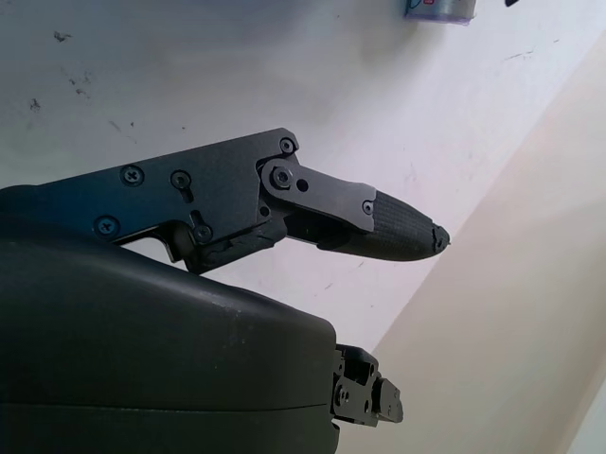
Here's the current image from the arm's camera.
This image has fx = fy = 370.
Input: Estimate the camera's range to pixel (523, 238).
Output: Maybe 53.9 centimetres.
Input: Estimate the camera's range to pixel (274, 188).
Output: Maybe 8.9 centimetres.
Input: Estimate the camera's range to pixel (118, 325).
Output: Maybe 5.5 centimetres.
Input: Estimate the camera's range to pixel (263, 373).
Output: Maybe 7.1 centimetres.
